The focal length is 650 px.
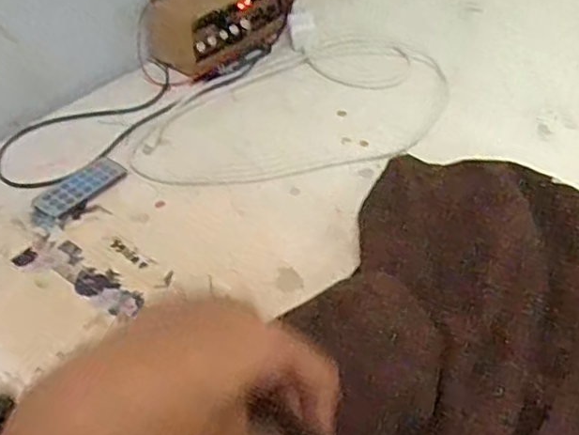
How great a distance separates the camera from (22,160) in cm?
65.1

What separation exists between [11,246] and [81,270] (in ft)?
0.24

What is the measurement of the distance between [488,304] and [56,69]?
0.53 meters

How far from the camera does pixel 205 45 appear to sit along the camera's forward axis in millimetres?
745

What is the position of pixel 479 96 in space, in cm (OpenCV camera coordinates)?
(20.4, -13.0, 69.1)

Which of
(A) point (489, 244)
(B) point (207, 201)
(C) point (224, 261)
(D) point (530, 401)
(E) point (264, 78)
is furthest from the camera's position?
(E) point (264, 78)

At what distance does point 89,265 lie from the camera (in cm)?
55.0

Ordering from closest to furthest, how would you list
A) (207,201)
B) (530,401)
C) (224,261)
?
(530,401) < (224,261) < (207,201)

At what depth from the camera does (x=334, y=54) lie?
2.479ft

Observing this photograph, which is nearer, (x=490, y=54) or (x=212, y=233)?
(x=212, y=233)

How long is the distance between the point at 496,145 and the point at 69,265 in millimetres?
411

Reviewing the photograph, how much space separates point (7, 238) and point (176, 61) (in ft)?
0.89

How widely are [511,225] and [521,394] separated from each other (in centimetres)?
13.8

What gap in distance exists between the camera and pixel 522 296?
0.44m

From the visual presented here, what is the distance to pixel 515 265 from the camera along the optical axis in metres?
0.46

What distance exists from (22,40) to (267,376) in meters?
0.52

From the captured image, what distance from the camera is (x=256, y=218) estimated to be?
0.58 meters

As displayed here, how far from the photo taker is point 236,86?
2.394 ft

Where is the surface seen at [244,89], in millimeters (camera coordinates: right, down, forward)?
(-50, -142, 725)

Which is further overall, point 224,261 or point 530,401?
point 224,261

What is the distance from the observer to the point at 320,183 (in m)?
0.61

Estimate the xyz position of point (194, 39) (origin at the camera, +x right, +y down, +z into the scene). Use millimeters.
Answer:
(-107, -200, 733)

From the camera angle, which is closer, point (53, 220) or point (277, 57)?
point (53, 220)
